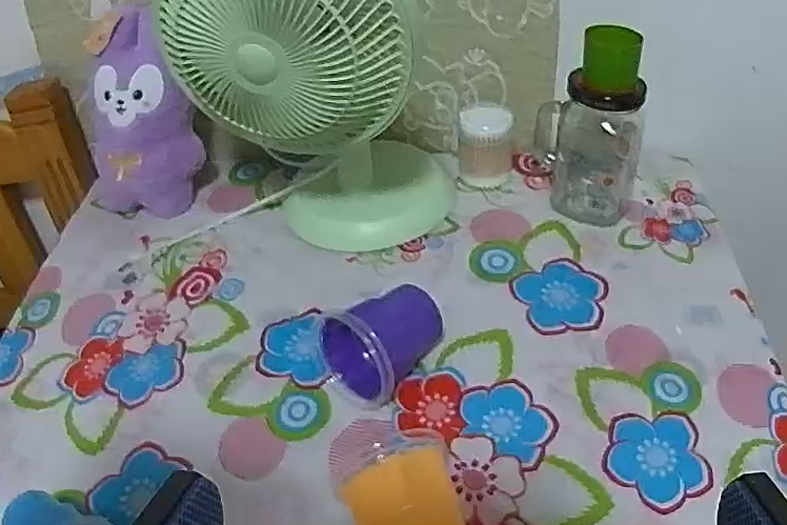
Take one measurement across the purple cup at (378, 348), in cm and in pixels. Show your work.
Physical size ≈ 9.3 cm
Opposite edges: (329, 367), (441, 325)
Size in the image = √((441 − 329)² + (367 − 325)²) = 120 px
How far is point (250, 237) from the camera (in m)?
0.62
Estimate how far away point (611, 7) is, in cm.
61.3
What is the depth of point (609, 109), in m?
0.54
